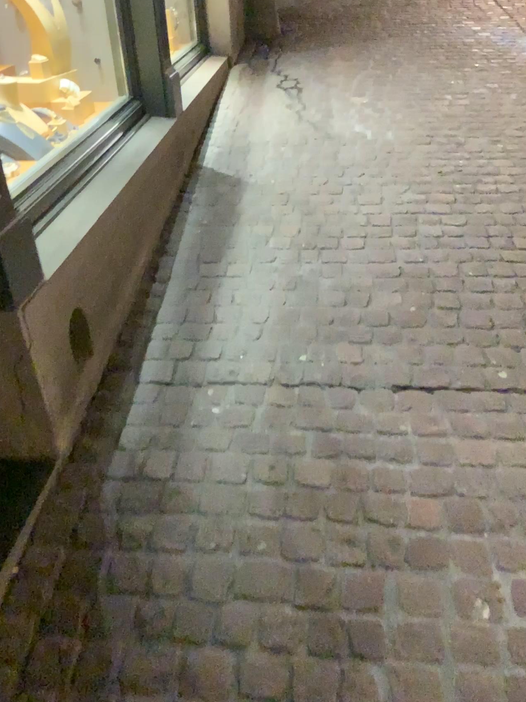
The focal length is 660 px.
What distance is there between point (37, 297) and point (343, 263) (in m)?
1.28

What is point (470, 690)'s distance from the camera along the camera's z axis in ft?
4.06

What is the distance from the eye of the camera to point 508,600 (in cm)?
139

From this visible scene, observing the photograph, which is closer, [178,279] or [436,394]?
[436,394]

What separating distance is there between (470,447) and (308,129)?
2562 millimetres

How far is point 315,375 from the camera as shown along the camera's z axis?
203 cm

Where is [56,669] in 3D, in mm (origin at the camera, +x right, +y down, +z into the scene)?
(-410, 631, 1314)

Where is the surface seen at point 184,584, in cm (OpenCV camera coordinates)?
(-17, 51, 146)

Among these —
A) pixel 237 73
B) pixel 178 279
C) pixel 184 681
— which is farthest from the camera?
pixel 237 73

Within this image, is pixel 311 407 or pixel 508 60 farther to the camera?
pixel 508 60

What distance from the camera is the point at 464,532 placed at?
5.04 feet

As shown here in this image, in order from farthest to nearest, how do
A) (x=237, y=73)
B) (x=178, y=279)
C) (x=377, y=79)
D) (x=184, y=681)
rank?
1. (x=237, y=73)
2. (x=377, y=79)
3. (x=178, y=279)
4. (x=184, y=681)

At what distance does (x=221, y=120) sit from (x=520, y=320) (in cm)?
246

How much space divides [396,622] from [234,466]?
582 mm

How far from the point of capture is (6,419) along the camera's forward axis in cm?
174

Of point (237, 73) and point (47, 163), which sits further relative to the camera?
point (237, 73)

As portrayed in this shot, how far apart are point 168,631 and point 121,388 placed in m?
0.86

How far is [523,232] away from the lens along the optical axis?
2690 mm

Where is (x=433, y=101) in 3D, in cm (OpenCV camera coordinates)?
(105, -154, 412)

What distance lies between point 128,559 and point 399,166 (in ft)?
8.09

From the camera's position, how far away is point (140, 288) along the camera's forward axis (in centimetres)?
252

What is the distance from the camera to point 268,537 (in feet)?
5.09

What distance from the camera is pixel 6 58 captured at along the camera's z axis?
10.1 feet
